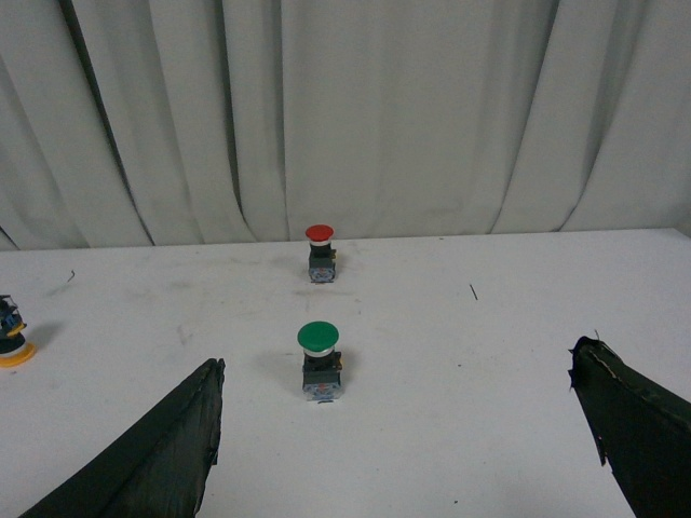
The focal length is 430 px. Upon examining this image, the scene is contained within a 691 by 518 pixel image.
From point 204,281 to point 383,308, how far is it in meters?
0.26

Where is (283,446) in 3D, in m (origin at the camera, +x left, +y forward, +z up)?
(0.056, 0.381, -0.162)

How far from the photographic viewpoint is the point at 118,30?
20.63 inches

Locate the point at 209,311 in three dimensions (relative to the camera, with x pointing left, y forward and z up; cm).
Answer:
(17.8, 55.7, -6.1)

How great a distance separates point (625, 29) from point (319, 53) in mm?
385

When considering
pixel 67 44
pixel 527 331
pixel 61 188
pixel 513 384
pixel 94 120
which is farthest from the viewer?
pixel 61 188

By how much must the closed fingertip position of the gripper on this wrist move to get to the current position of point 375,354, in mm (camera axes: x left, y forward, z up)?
(-24, 377, -78)

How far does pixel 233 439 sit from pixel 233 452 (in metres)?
0.01

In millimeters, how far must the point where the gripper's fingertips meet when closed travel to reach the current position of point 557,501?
322

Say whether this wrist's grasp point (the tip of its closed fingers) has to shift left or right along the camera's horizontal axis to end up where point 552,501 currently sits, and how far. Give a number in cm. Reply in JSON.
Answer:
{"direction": "right", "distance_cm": 15.2}

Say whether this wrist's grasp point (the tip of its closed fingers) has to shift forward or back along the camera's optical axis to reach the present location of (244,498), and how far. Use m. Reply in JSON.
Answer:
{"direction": "forward", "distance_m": 0.241}

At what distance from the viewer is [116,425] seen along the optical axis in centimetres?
40.7

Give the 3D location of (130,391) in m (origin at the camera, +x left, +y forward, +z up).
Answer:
(0.225, 0.443, -0.132)

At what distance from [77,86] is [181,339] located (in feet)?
1.20

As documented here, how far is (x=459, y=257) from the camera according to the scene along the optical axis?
65.3 cm

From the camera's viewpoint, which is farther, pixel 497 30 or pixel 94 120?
pixel 94 120

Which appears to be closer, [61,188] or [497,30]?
[497,30]

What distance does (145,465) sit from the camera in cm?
7.0

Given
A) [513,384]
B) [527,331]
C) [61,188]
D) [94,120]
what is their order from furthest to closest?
1. [61,188]
2. [94,120]
3. [527,331]
4. [513,384]

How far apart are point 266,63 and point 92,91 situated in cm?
25.0

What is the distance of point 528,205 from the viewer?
66.8cm

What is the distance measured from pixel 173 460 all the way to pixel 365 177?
58.4 centimetres

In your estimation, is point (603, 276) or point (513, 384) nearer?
point (513, 384)

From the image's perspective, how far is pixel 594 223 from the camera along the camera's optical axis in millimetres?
696

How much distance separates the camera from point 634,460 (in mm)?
83

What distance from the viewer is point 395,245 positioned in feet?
2.27

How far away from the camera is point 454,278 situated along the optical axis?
0.60 m
